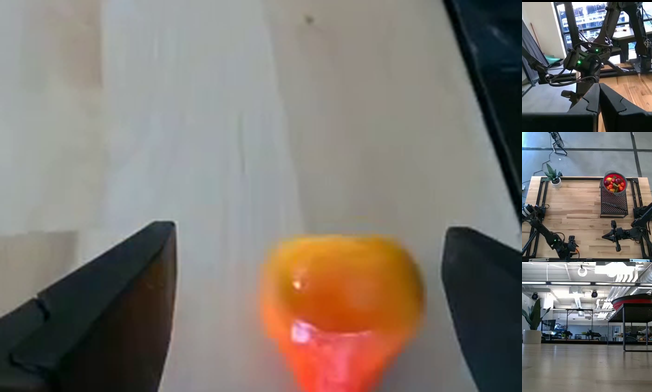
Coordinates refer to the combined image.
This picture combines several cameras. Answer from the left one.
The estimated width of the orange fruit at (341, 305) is 0.028 m.
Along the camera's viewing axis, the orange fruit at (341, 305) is 0.105 m out.
